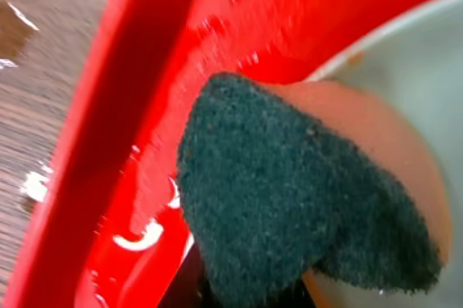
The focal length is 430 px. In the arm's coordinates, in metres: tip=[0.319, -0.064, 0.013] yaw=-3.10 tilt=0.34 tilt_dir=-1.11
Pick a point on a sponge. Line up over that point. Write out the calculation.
Sponge: pixel (295, 207)
Going straight down, the gripper lands at: (247, 218)
Offset right in the image ≈ 0.013 m
Offset up in the image ≈ 0.022 m
Image right, in the arm's axes = (cos(yaw), sin(yaw)) = (cos(-3.10), sin(-3.10)) = (-0.999, -0.042)
Image up, in the arm's axes = (-sin(yaw), cos(yaw)) = (0.042, -0.999)
Move = offset right × image right + offset up × image up = 0.013 × (-0.999, -0.042) + 0.022 × (0.042, -0.999) = (-0.012, -0.023) m
Target = tip + move = (0.319, -0.064) + (-0.012, -0.023) = (0.307, -0.087) m
Length of the move = √((-0.012)² + (-0.023)²) = 0.026 m
Lined up before moving (within 0.02 m)? 0.026 ≥ 0.02, so no
